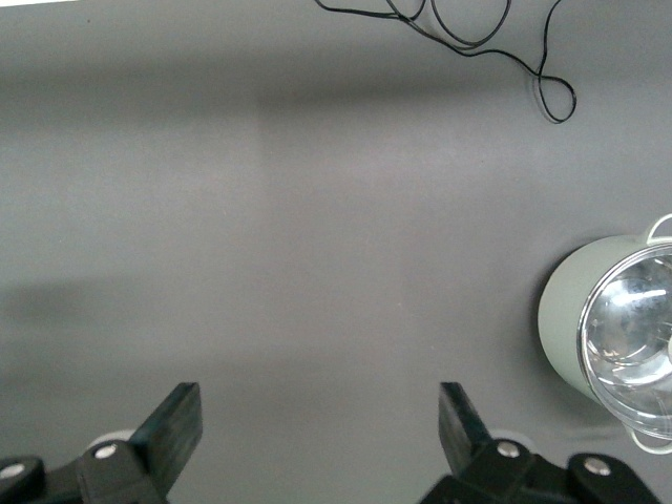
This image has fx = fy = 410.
which farther the spot at pixel <454, 464> or the spot at pixel <387, 484> - the spot at pixel <387, 484>
